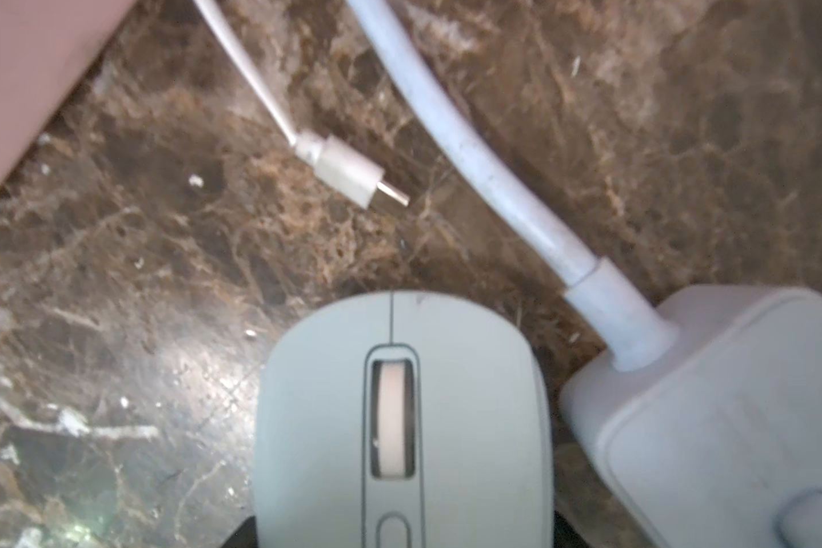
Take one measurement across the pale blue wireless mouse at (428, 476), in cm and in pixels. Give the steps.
Physical size ≈ 5.5 cm
Edge pixels: (252, 476), (551, 476)
Size in pixels = 551 − 252 = 299 px
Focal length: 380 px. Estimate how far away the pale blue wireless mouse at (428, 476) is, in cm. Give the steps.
Distance from the camera = focal length × physical size ÷ size in pixels = 380 × 5.5 ÷ 299 = 7.0 cm
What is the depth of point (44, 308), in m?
0.100
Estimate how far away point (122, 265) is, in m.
0.097
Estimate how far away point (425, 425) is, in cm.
6.8
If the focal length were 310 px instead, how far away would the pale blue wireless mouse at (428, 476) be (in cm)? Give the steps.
Distance from the camera = focal length × physical size ÷ size in pixels = 310 × 5.5 ÷ 299 = 5.7 cm
